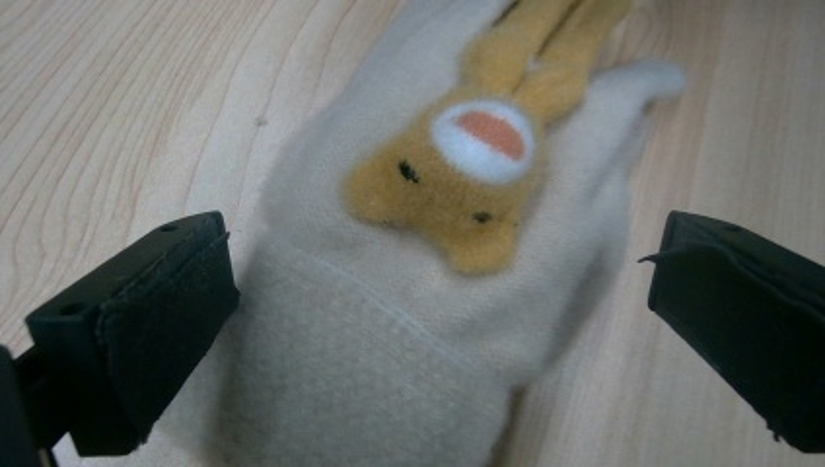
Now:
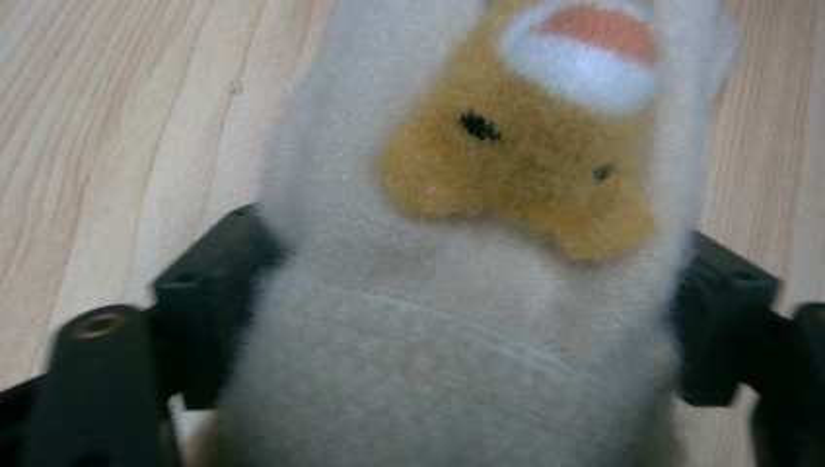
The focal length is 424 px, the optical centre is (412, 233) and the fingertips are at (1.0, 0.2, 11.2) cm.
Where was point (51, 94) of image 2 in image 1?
[111, 116]
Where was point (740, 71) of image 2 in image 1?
[654, 144]
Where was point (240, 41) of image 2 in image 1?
[265, 84]
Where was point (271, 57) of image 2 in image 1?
[290, 98]
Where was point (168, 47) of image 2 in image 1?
[207, 85]
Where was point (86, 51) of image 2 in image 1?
[140, 83]
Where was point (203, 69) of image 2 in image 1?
[235, 103]
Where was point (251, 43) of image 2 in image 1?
[275, 86]
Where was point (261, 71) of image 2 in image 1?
[283, 108]
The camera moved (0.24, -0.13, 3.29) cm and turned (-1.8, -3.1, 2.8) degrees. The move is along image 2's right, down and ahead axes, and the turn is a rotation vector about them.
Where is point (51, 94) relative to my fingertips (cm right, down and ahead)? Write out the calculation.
Match in image 1: (111, 116)
Lens distortion: small
Without the rotation = (111, 116) rotated by (1.8, 3.1, -2.8) degrees = (136, 120)
Shift in x = 136 − 51 = 85 px
Pixels from centre = 136 − 412 = -276 px
Depth = (focal length × move right − pixels from centre × move ahead) ÷ shift = (424 × 0.24 − (-276) × 3.29) ÷ 85 = (101.76 − (-908.04)) ÷ 85 = 1009.8 ÷ 85 = 11.9 cm
Right of the camera ≈ -10.3 cm
Down from the camera ≈ -4.0 cm
Offset = (right, down, depth) − fingertips = (-10.3, -4.0, 11.9) − (1.0, 0.2, 11.2) = (-11.3, -4.2, 0.7) cm
Would closing now pinch that exact spot? no
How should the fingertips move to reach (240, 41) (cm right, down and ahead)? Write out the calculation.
Match in image 1: (265, 84)
Lens distortion: small
Without the rotation = (265, 84) rotated by (1.8, 3.1, -2.8) degrees = (281, 78)
Shift in x = 281 − 240 = 41 px
Pixels from centre = 281 − 412 = -131 px
Depth = (focal length × move right − pixels from centre × move ahead) ÷ shift = (424 × 0.24 − (-131) × 3.29) ÷ 41 = (101.76 − (-430.99)) ÷ 41 = 532.75 ÷ 41 = 13.0 cm
Right of the camera = (x − centre x) × depth ÷ focal length = (240 − 412) × 13.0 ÷ 424 = -5.3 cm
Down from the camera = (y − centre y) × depth ÷ focal length = (41 − 233) × 13.0 ÷ 424 = -5.9 cm
Offset = (right, down, depth) − fingertips = (-5.3, -5.9, 13.0) − (1.0, 0.2, 11.2) = (-6.3, -6.1, 1.8) cm
Would closing now pinch that exact spot? no
